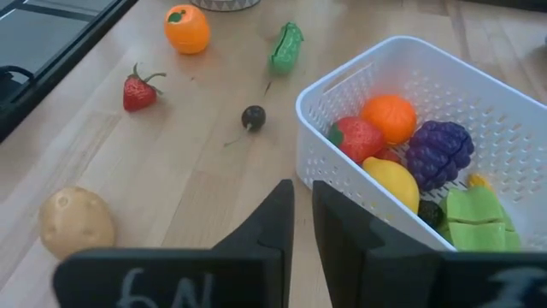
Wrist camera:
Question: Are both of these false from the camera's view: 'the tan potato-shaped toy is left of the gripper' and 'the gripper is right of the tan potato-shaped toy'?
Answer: no

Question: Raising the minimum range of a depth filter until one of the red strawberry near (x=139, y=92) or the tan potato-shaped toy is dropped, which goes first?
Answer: the tan potato-shaped toy

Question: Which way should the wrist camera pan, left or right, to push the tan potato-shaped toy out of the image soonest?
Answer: right

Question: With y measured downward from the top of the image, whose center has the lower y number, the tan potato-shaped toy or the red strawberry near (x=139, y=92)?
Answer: the red strawberry

